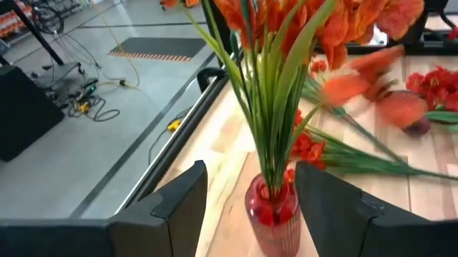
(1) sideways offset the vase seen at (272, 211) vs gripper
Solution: 25 millimetres right, approximately.
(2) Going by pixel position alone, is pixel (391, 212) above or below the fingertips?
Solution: In the photo, pixel (391, 212) is below the fingertips.
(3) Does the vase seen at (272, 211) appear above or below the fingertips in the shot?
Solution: The vase seen at (272, 211) appears below the fingertips in the shot.
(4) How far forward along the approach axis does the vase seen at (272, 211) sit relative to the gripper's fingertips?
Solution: That'd be 68 millimetres.
